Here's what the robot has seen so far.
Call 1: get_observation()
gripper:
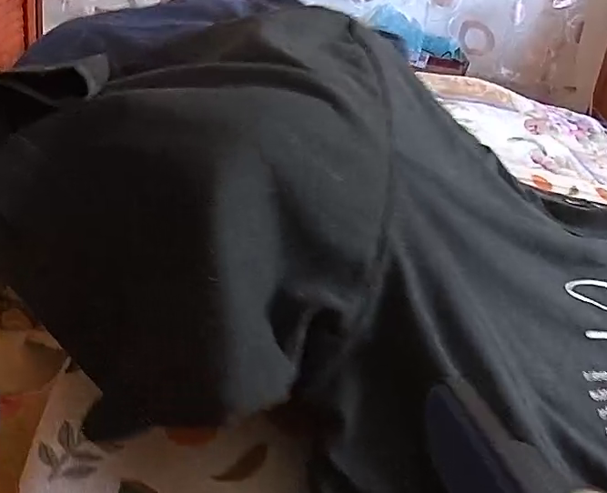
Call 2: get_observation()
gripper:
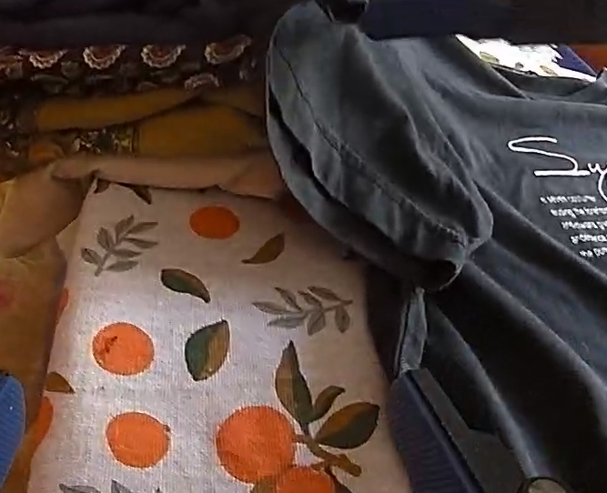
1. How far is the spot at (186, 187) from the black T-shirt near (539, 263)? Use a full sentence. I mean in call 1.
A string stretched from the spot at (186, 187) to the black T-shirt near (539, 263) would measure 23.4 cm.
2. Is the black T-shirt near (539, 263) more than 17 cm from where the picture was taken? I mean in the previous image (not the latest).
yes
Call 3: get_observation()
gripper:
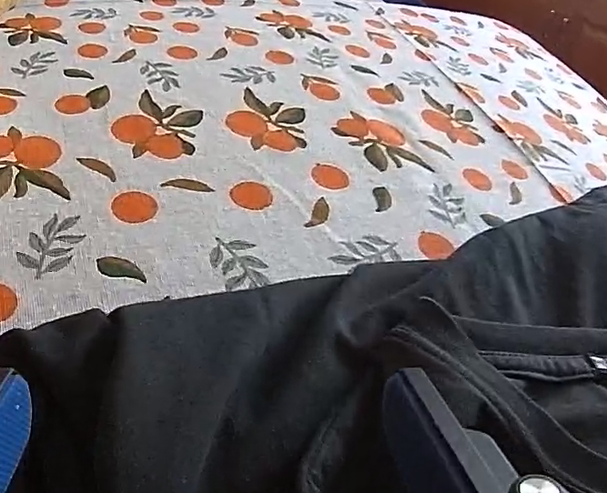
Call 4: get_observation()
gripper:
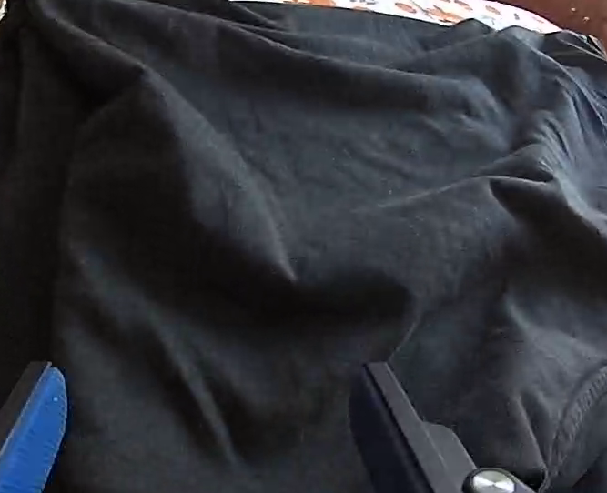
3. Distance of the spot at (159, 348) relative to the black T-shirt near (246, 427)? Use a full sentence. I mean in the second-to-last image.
Going straight from the black T-shirt near (246, 427) to the spot at (159, 348) covers 3.6 cm.
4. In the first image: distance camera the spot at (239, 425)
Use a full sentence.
The camera sees the spot at (239, 425) at a depth of 20.6 cm.
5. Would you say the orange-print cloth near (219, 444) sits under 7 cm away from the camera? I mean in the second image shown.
no
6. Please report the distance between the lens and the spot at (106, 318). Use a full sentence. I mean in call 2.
The distance from the camera to the spot at (106, 318) comes out to 18.2 cm.
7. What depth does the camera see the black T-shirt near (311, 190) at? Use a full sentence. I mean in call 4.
Measured from the camera, the black T-shirt near (311, 190) is 20.6 cm away.
